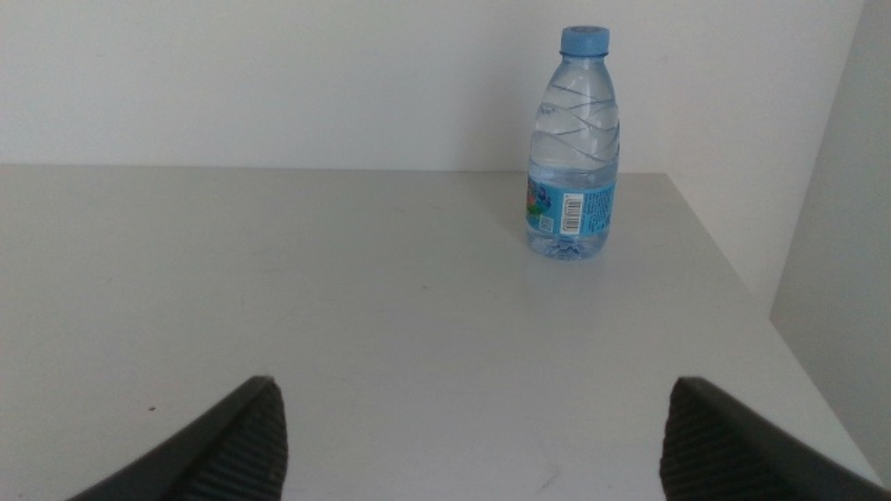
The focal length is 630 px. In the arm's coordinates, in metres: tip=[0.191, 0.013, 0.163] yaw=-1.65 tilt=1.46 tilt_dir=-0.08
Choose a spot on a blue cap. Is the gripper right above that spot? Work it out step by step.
Blue cap: pixel (586, 39)
Spot straight below the gripper: below the image
Error right in the image ≈ 0.085 m
Error up in the image ≈ 0.343 m
Image right, in the arm's axes = (cos(yaw), sin(yaw)) = (cos(-1.65), sin(-1.65)) = (-0.079, -0.997)
Image up, in the arm's axes = (-sin(yaw), cos(yaw)) = (0.997, -0.079)
Move = error right × image right + error up × image up = 0.085 × (-0.079, -0.997) + 0.343 × (0.997, -0.079) = (0.335, -0.112) m
New position = tip + move = (0.191, 0.013) + (0.335, -0.112) = (0.526, -0.099) m
Length of the move = √(0.335² + (-0.112)²) = 0.353 m
Lined up (within 0.02 m)? 0.353 ≥ 0.02, so no
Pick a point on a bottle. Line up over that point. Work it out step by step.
Bottle: pixel (574, 152)
Spot straight below the gripper: below the image
Error right in the image ≈ 0.084 m
Error up in the image ≈ 0.336 m
Image right, in the arm's axes = (cos(yaw), sin(yaw)) = (cos(-1.65), sin(-1.65)) = (-0.079, -0.997)
Image up, in the arm's axes = (-sin(yaw), cos(yaw)) = (0.997, -0.079)
Move = error right × image right + error up × image up = 0.084 × (-0.079, -0.997) + 0.336 × (0.997, -0.079) = (0.328, -0.110) m
New position = tip + move = (0.191, 0.013) + (0.328, -0.110) = (0.519, -0.097) m
Length of the move = √(0.328² + (-0.110)²) = 0.346 m
Already lined up (within 0.02 m)? 0.346 ≥ 0.02, so no
